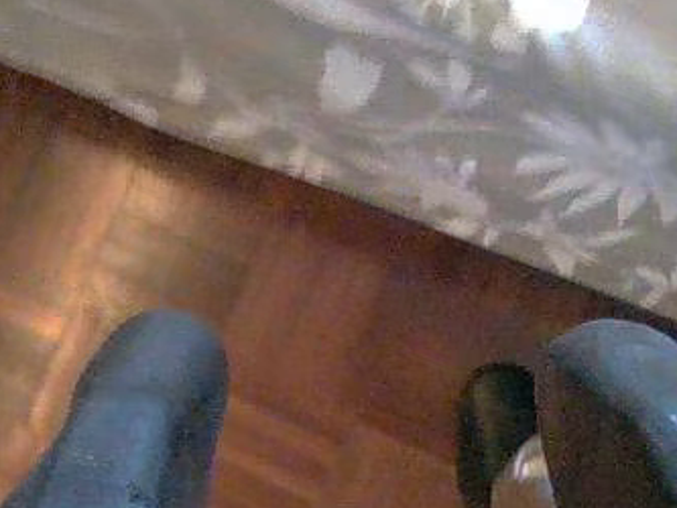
Query: From the camera's viewpoint, is pixel (554, 11) closer in than pixel (171, 25)?
Result: Yes.
Query: Tell me the distance from the camera to pixel (497, 66). A rough figure will do. Say it as you would aloud.
Result: Twenty-nine centimetres.
Query: From where the camera sits, does pixel (33, 216) lie nearer than pixel (427, 131)?
Result: No.
Query: Compute the depth of pixel (421, 395) in camera coordinates. A rough figure will do. Say it as you would aloud.
Result: Sixty-six centimetres.
Query: How far is pixel (242, 216) from where the picture was taken? A rough figure will do. Say it as you would aloud.
Result: Sixty-eight centimetres.
